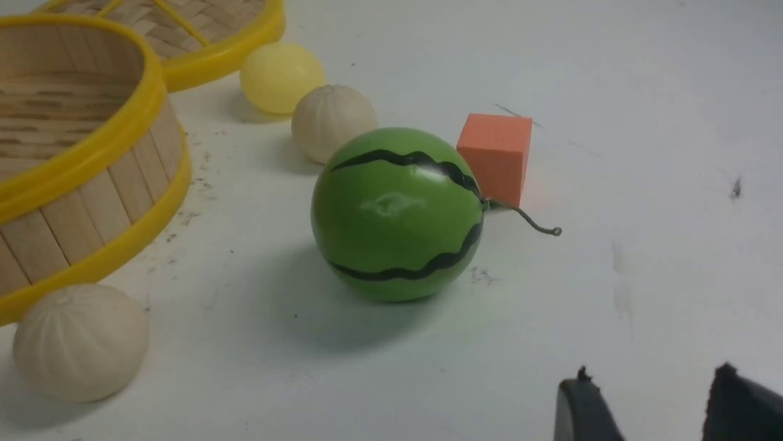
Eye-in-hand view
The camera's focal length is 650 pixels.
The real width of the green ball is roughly 2.7 in.
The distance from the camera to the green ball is 9.8 in.
